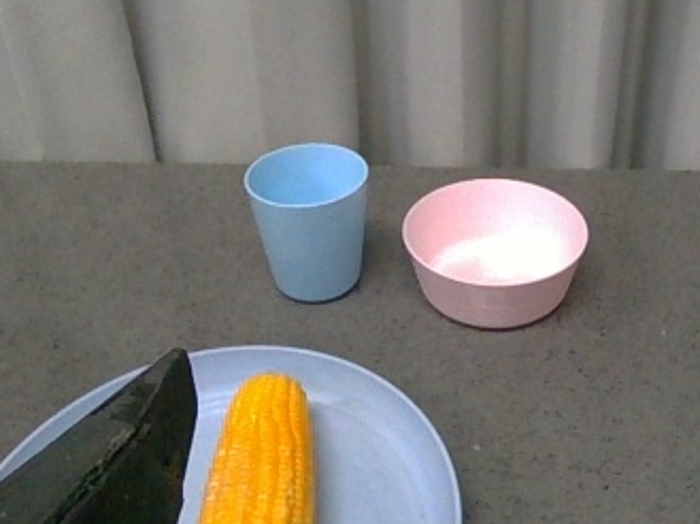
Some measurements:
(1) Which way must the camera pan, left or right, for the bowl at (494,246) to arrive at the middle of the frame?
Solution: right
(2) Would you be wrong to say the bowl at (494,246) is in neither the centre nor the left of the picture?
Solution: no
